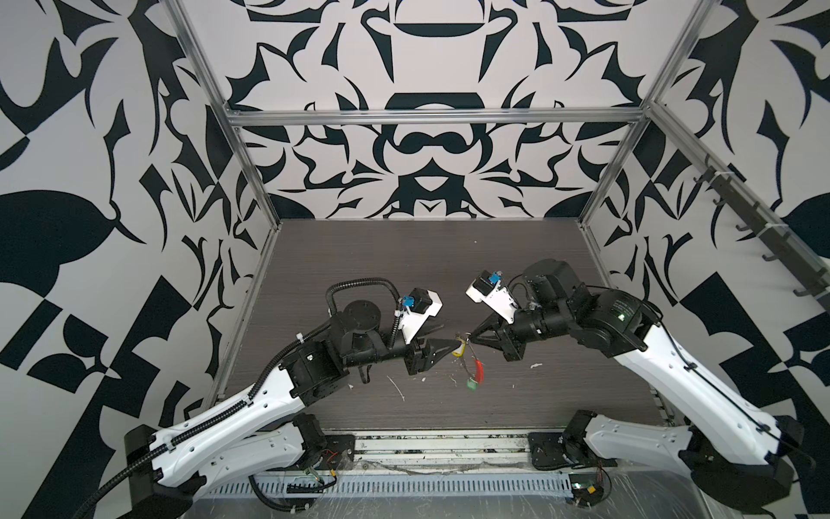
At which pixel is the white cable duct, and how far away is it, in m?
(529, 481), 0.717 m
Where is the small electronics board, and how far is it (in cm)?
(585, 494), 70.9 cm
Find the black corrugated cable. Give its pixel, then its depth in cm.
(253, 483), 71.0 cm
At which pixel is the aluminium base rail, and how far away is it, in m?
(377, 453), 0.762 m
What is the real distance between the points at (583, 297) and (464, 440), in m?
0.49
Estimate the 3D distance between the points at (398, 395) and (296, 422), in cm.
26.9
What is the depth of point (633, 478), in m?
0.72
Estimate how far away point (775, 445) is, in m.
0.38
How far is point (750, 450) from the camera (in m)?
0.38
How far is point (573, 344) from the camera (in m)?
0.47
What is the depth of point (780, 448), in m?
0.38
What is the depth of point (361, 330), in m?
0.47
